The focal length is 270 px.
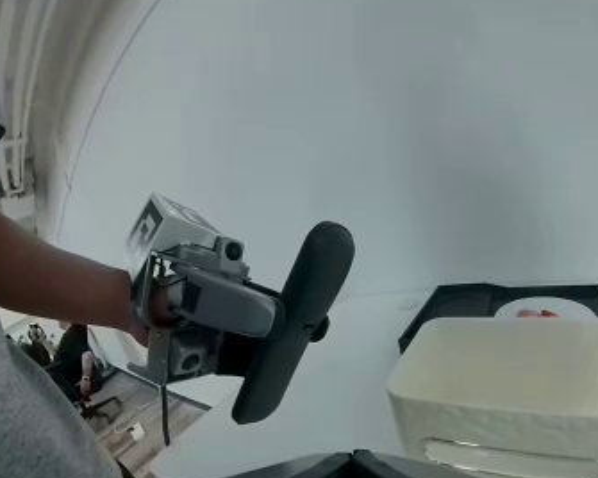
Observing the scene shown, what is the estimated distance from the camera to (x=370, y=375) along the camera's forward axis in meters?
0.339

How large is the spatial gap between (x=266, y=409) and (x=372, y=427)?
5.98 inches

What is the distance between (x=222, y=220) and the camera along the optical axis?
0.976 meters

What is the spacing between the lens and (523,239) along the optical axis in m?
0.441

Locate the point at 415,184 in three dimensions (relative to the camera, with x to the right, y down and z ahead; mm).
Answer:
(247, -128, 569)

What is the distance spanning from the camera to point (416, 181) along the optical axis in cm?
56.6

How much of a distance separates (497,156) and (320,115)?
1.364ft

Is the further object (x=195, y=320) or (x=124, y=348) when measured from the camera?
(x=124, y=348)

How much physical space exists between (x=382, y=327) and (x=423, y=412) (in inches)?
14.26

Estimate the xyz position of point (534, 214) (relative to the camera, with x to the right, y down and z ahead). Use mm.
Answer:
(456, -77, 424)

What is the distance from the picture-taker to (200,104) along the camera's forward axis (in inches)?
36.96

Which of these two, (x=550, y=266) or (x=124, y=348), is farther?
(x=124, y=348)

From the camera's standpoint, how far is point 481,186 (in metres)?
0.485

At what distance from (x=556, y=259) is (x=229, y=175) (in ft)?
3.022

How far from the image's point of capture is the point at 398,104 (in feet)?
1.839

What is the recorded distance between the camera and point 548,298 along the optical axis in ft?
1.062

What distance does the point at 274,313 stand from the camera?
0.150 m

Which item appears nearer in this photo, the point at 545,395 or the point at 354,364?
the point at 545,395

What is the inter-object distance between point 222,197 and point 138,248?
753 mm

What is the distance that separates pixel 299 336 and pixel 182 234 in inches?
5.31

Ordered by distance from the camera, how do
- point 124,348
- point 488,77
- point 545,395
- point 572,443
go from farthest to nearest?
1. point 124,348
2. point 488,77
3. point 545,395
4. point 572,443

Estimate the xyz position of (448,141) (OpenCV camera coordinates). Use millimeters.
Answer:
(295, -216, 511)

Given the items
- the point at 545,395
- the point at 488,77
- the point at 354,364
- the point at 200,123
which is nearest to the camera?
the point at 545,395
